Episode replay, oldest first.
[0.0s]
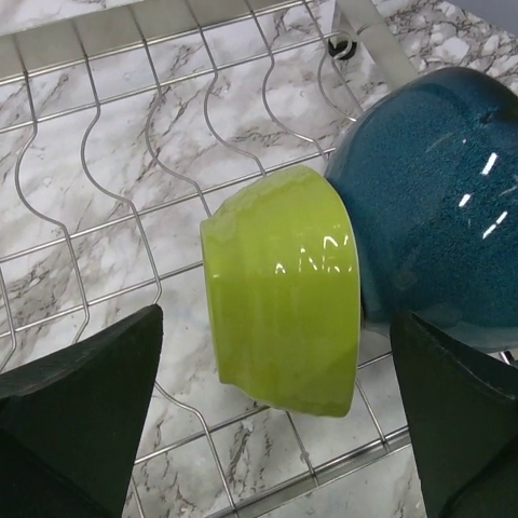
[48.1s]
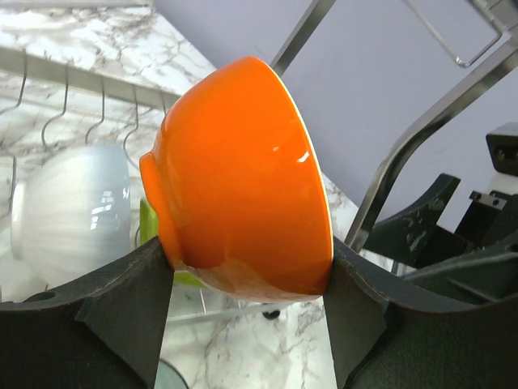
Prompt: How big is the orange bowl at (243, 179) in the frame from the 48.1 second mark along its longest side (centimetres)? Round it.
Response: 9

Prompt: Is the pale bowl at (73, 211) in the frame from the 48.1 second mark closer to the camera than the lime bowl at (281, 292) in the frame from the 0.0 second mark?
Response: no

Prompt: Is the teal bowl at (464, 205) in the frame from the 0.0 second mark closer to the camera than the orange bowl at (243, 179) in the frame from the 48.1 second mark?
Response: no

